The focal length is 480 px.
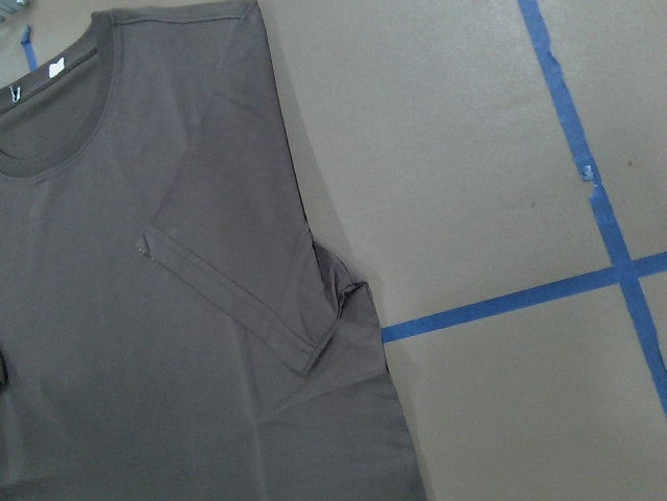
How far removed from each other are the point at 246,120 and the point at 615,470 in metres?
0.323

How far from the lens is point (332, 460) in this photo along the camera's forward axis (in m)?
0.319

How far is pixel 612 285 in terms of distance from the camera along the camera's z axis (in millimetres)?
270

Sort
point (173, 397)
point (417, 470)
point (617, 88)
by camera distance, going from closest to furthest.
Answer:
point (617, 88)
point (417, 470)
point (173, 397)

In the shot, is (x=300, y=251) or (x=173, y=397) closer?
(x=300, y=251)

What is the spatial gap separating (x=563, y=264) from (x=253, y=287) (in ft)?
0.666

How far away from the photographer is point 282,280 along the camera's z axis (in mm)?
339

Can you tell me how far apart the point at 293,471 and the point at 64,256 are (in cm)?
26.4

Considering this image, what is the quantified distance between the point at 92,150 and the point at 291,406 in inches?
10.67

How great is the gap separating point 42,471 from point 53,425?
0.135 ft

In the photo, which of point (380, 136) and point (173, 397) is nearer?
point (380, 136)

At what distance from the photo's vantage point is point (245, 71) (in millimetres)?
361

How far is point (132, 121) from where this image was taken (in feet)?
1.296

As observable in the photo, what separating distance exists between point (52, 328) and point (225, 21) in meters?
0.293

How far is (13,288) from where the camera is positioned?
43.2 centimetres

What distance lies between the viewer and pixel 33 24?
0.440m

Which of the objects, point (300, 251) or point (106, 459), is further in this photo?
point (106, 459)

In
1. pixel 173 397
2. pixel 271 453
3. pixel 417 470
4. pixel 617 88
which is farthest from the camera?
pixel 173 397

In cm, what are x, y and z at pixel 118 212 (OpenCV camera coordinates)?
(-17.7, -3.0, 39.5)

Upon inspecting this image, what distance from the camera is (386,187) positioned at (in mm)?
319

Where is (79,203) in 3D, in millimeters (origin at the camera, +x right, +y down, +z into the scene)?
(-217, -39, 410)

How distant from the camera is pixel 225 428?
13.68 inches

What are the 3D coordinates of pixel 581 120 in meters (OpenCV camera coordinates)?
(0.143, -0.075, 0.280)
